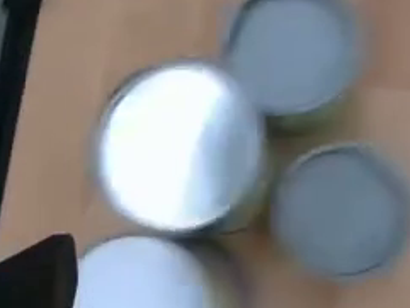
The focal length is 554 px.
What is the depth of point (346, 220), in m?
0.262
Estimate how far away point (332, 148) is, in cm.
26.6
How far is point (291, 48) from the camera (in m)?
0.254
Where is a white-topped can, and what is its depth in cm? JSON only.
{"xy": [136, 297], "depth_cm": 20.6}
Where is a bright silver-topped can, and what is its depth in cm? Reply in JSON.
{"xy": [180, 143], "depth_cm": 21.5}
